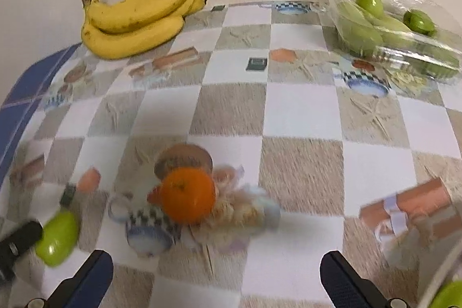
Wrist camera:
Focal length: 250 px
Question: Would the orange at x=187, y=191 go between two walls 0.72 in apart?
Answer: Nope

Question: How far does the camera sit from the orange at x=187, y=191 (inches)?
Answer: I'd say 6.3 in.

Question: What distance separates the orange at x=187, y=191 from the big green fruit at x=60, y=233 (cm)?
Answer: Looks like 12.5 cm.

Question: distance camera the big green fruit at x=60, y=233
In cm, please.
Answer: Approximately 18.1 cm.

